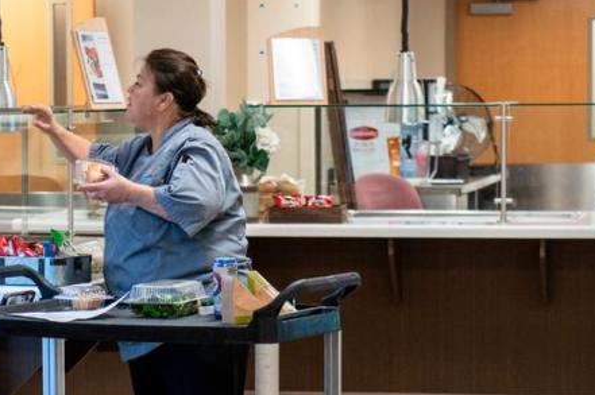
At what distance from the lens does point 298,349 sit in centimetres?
801

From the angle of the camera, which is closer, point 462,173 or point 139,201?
point 139,201

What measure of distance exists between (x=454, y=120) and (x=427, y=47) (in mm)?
6634

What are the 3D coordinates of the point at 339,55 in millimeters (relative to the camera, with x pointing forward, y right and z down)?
(12023, 281, -960)

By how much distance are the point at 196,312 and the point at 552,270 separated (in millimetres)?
3691

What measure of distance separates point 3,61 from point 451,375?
254cm

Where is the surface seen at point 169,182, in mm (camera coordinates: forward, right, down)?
(4643, -339, -40)

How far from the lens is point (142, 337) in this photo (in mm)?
4092

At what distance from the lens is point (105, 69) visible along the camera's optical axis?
7154 millimetres

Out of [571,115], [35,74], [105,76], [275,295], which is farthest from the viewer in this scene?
[571,115]

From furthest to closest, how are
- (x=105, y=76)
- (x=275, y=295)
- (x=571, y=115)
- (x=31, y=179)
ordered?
(x=571, y=115), (x=105, y=76), (x=31, y=179), (x=275, y=295)

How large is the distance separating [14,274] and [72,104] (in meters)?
6.03

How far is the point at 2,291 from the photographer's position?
4.97 m

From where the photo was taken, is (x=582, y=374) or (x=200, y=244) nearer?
(x=200, y=244)

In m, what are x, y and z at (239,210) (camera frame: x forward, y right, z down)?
(4.77, -0.16, 0.04)

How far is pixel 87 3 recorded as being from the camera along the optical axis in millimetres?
10617

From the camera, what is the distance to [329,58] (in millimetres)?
8649

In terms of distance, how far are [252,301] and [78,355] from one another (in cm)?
138

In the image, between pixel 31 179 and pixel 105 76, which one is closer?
pixel 31 179

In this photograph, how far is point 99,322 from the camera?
162 inches

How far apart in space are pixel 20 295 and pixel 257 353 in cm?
87

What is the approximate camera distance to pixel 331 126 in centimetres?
774

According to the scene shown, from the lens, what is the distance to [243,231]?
471 cm
